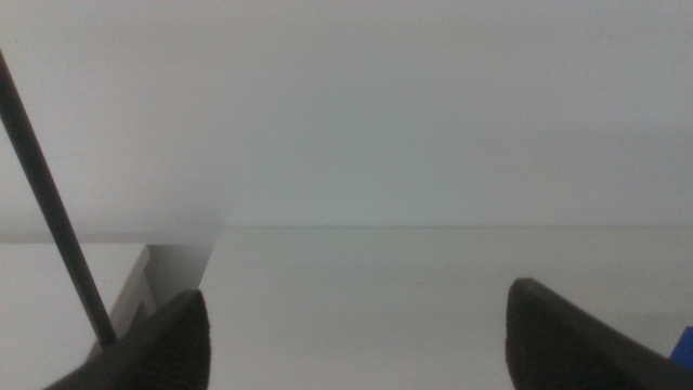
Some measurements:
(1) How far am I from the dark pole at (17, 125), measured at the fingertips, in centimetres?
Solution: roughly 40.9 cm
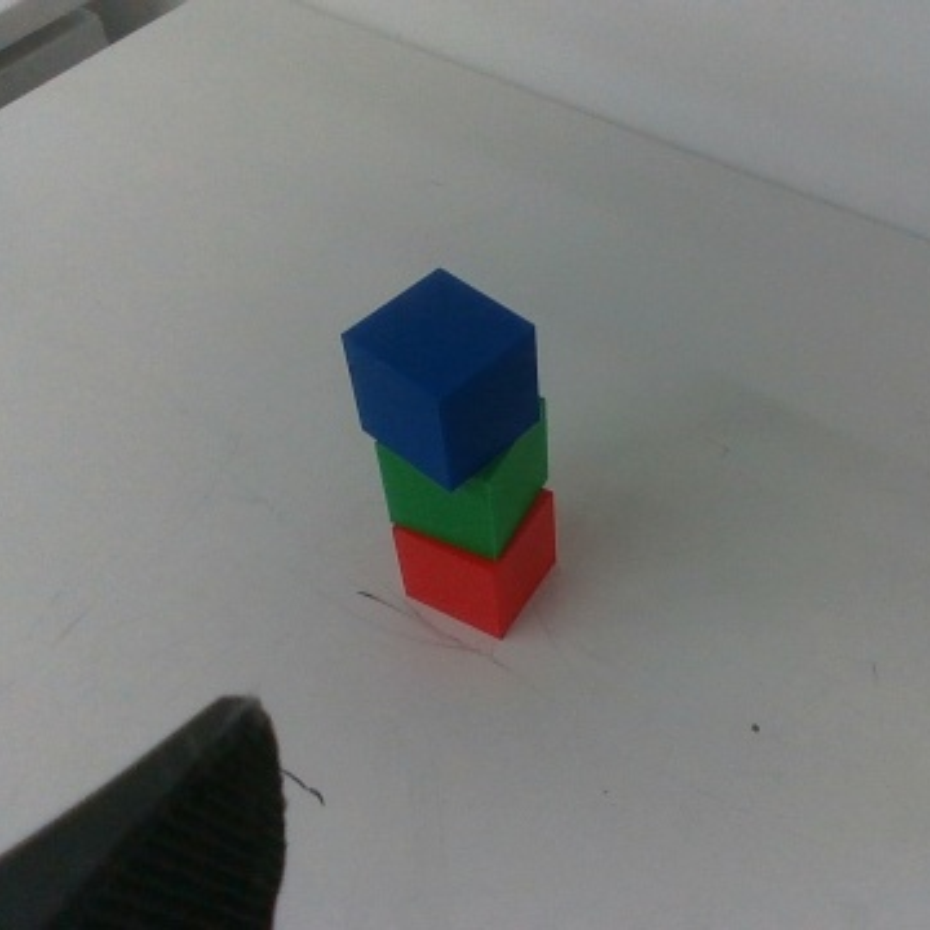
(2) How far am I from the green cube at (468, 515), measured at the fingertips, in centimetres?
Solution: roughly 34.5 cm
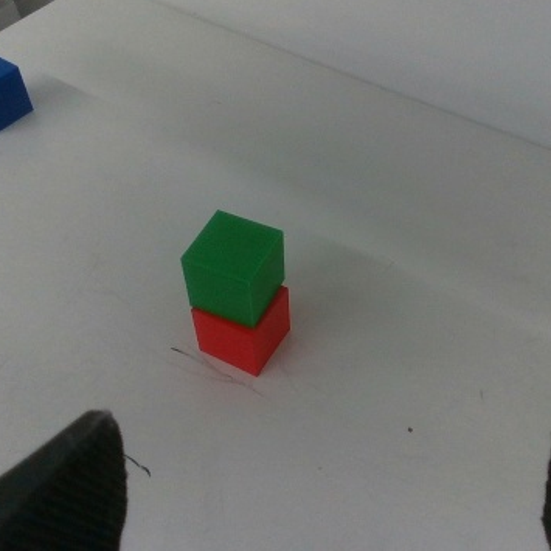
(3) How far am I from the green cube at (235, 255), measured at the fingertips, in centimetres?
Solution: roughly 33.9 cm
